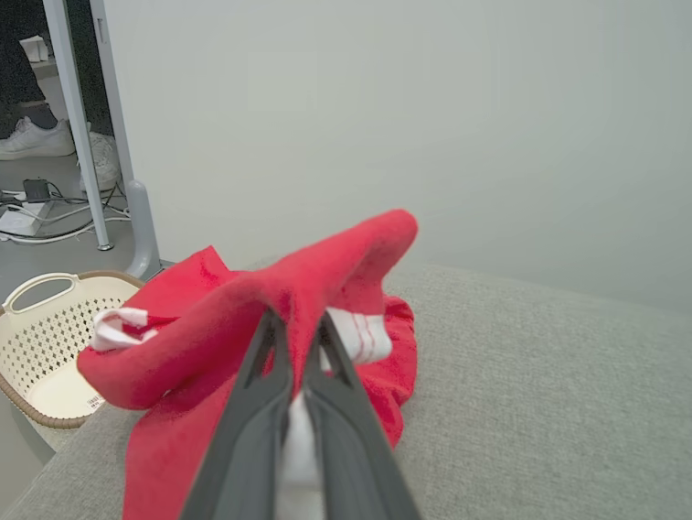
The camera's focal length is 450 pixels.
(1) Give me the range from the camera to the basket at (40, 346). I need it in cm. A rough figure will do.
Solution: 68 cm from the camera.
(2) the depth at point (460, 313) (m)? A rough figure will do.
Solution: About 0.33 m.
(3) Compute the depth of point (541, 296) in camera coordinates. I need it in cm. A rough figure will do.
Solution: Close to 36 cm.
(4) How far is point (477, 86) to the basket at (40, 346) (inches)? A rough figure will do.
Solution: Looks like 30 in.
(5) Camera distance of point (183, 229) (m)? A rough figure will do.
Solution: 0.86 m or so.
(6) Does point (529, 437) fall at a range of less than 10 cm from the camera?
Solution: no
